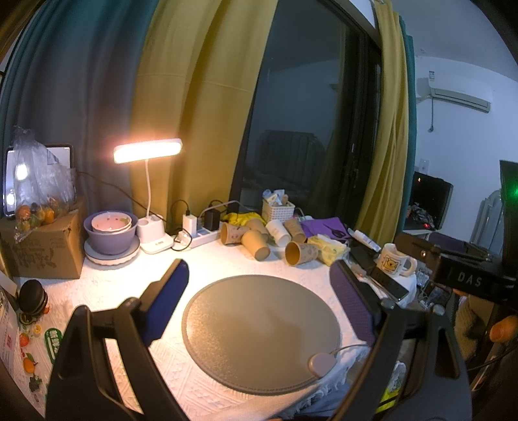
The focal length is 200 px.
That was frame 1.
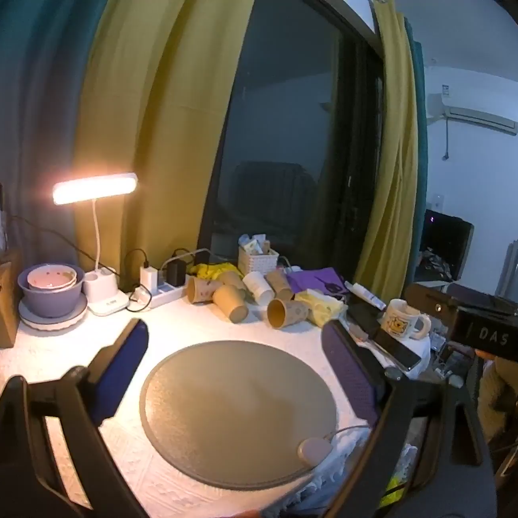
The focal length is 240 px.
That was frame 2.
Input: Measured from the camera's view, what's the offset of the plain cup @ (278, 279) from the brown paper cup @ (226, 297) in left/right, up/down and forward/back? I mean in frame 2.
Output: 14.4 centimeters to the right / 3.3 centimeters up / 11.9 centimeters forward
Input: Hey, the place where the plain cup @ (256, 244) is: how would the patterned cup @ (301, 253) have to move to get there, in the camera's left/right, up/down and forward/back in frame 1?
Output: 12.7 centimeters to the left / 2.1 centimeters up / 3.0 centimeters forward
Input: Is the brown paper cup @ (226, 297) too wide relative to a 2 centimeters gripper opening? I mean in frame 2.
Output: yes
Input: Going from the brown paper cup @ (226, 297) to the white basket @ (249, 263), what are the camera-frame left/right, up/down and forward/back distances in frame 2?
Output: 6.2 centimeters to the right / 7.9 centimeters up / 13.8 centimeters forward
